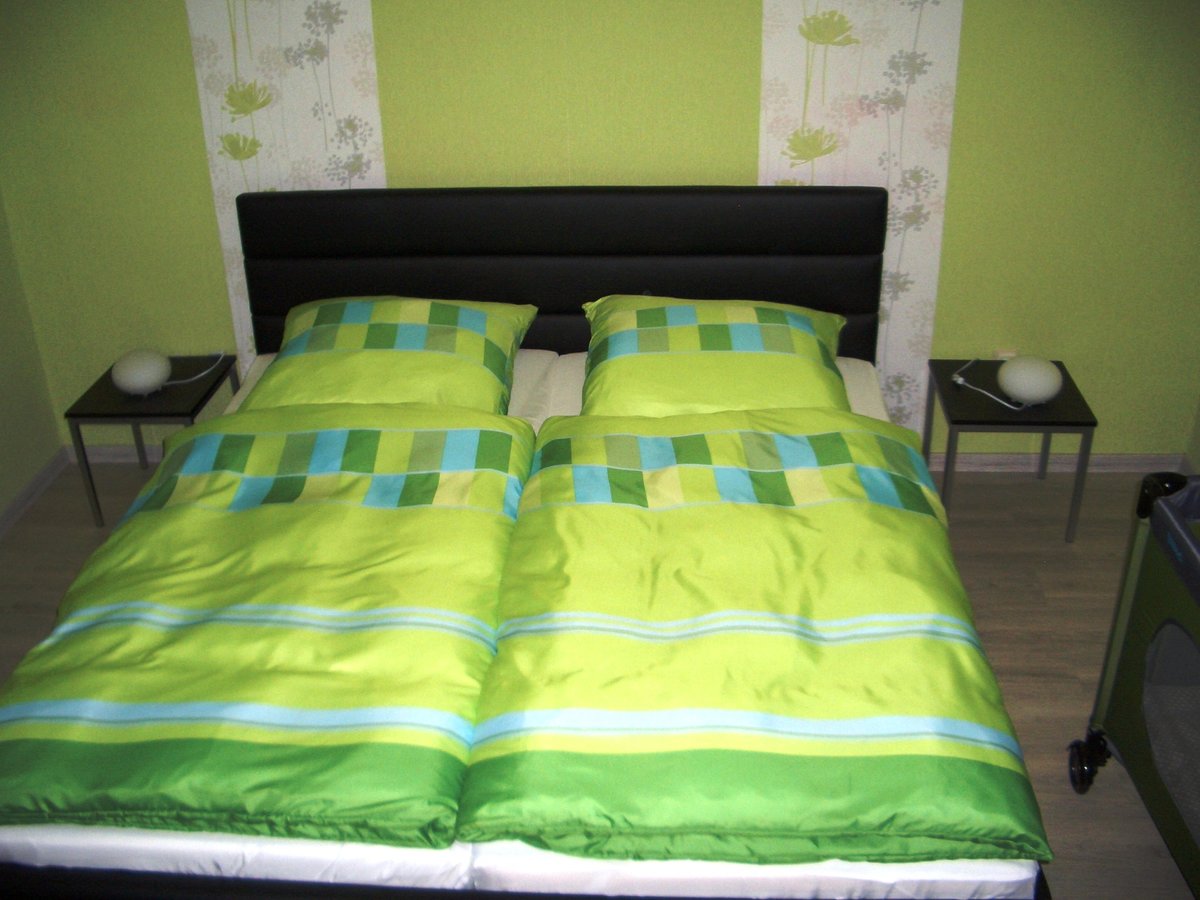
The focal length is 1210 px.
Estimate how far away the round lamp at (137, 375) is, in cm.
352.0
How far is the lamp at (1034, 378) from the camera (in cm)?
331.5
